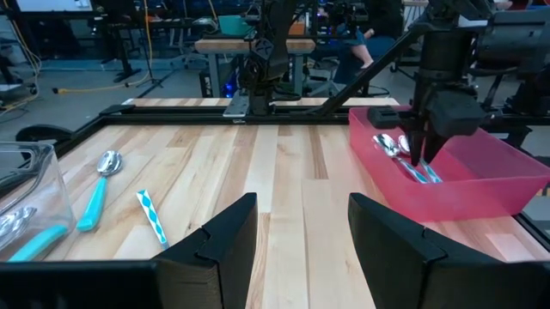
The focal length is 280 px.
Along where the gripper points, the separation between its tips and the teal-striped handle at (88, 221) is 19.9 cm.
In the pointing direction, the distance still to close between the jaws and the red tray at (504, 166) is 26.8 cm.
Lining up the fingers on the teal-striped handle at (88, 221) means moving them 24.8 cm left and 13.9 cm down.
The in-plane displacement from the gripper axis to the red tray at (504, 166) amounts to 31.1 cm right and 9.1 cm down.
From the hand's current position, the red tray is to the right.
